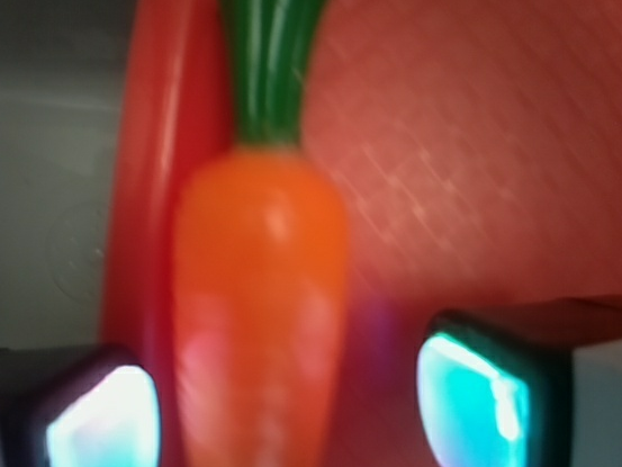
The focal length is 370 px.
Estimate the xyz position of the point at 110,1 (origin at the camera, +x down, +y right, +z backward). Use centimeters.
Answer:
(-6.4, -5.5, -9.5)

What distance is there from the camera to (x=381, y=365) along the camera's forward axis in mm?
97

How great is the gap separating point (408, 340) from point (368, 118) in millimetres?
58

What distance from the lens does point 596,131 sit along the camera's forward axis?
0.098 meters

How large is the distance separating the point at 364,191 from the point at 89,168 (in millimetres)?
73

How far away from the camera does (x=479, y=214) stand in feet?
0.319

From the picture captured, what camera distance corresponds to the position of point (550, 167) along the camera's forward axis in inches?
3.86

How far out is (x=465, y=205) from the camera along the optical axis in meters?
0.097

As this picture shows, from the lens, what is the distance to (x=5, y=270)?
3.67 inches

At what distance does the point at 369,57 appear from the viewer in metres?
0.095

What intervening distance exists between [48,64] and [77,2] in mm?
19

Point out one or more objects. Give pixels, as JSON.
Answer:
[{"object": "smooth orange plastic carrot", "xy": [262, 320]}]

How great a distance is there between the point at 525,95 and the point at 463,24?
0.025 meters

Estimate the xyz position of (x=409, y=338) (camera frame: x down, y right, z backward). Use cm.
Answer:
(2.7, 2.6, -9.7)

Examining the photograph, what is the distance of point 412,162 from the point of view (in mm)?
96
